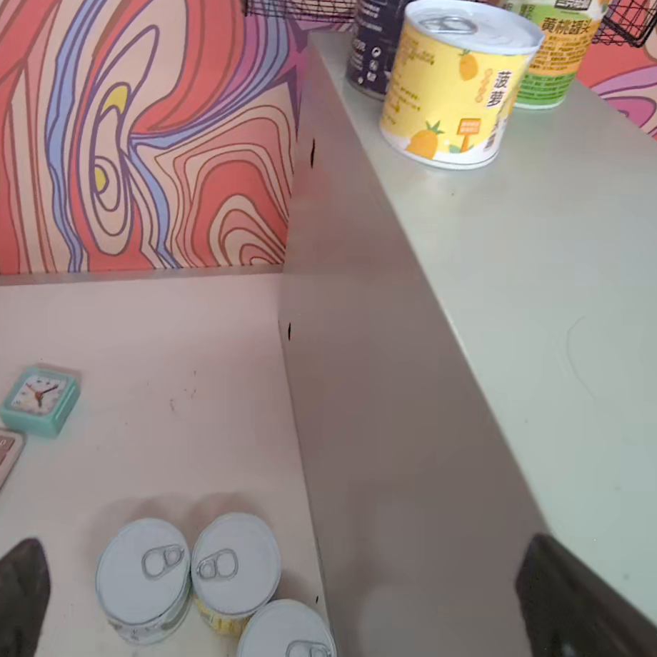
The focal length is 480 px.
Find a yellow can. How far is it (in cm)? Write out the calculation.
Position in the image: (456, 81)
Endpoints: (443, 167), (479, 4)
Apparent size = √((479 − 443)² + (167 − 4)²) = 167 px
True size ≈ 9.2 cm
Depth = focal length × true size / apparent size = 480 × 9.2 / 167 = 26.4 cm
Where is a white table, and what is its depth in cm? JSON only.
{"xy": [156, 358], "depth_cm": 60.6}
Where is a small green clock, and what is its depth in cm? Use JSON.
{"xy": [39, 398], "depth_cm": 52.3}
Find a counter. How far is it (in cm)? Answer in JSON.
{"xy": [632, 358], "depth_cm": 19.1}
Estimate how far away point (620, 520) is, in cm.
14.5
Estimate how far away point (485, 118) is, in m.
0.261
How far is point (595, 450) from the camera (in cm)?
16.1
